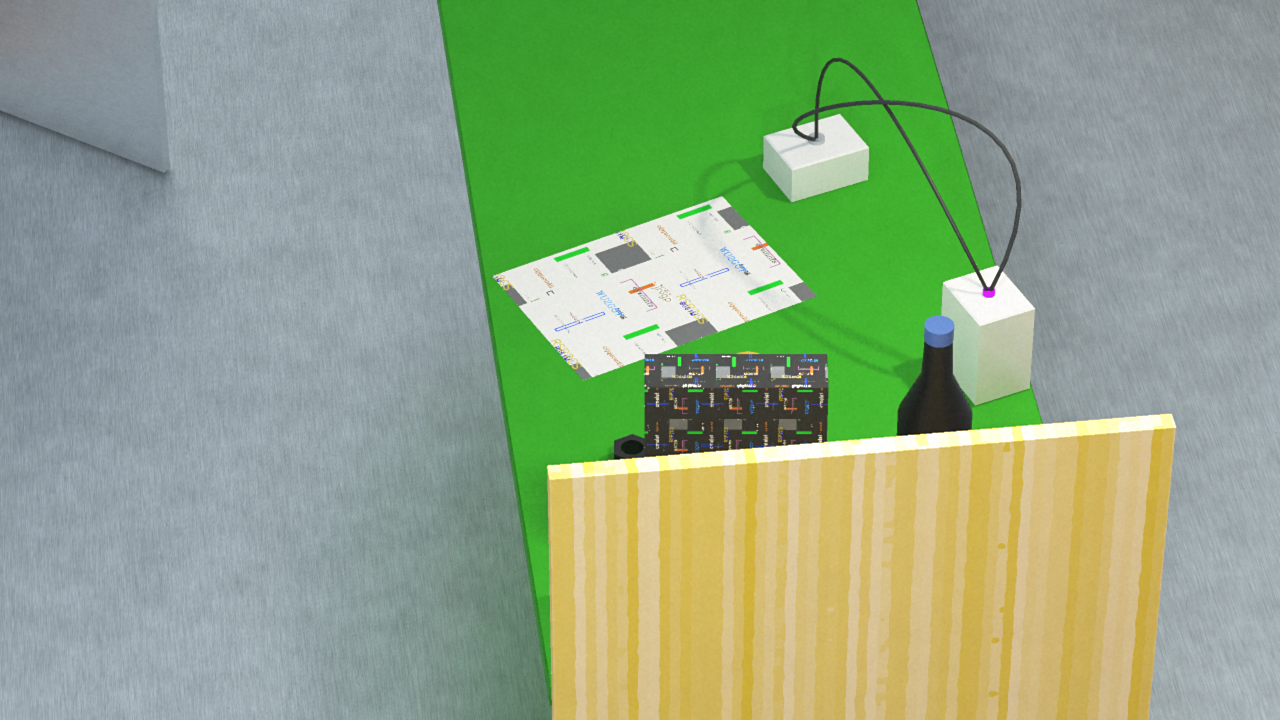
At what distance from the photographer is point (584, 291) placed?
5188mm

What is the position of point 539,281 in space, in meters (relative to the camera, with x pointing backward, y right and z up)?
(-5.202, -0.112, 0.088)

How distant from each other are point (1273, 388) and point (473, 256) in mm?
1084

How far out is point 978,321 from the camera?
4965mm

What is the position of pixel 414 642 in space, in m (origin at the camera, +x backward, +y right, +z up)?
(-5.687, -0.275, -0.345)

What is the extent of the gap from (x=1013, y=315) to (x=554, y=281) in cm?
54.5

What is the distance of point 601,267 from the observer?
205.56 inches

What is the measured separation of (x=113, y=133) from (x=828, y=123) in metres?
1.43

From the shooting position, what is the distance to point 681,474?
4.34m

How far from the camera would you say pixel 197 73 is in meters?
6.60

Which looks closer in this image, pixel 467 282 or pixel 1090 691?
pixel 1090 691

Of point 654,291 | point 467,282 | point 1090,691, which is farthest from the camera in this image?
point 467,282

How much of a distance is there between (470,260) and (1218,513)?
1087mm

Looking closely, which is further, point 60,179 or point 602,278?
point 60,179

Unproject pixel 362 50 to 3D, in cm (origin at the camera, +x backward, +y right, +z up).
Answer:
(-664.3, -39.5, 44.1)

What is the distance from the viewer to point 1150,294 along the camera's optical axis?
6209 millimetres

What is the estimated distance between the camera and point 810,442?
4.67 metres

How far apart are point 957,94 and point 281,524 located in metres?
1.28

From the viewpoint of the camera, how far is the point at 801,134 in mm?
5274

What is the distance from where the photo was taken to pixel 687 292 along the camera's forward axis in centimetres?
518.6

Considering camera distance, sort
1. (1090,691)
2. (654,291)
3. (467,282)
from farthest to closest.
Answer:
1. (467,282)
2. (654,291)
3. (1090,691)

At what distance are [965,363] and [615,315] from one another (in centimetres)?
40.3
